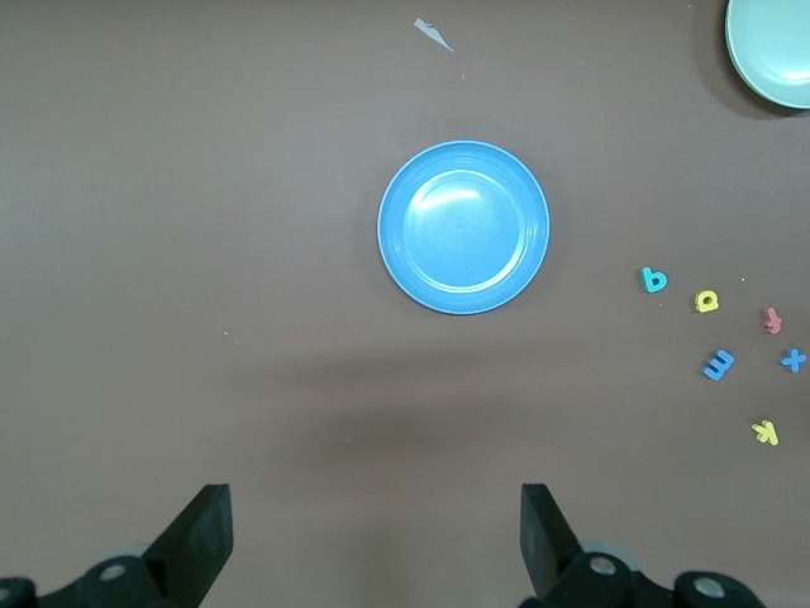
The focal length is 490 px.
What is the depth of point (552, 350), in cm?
60.8
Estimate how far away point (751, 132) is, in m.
0.58
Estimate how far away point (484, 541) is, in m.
0.64
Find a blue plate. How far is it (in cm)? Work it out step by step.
Position in the image: (462, 224)
Endpoints: (463, 141), (463, 313)
Size in pixels = 313 - 141 = 172 px
True size ~ 19.7 cm
Depth = focal length * true size / size in pixels = 490 * 19.7 / 172 = 56.1 cm
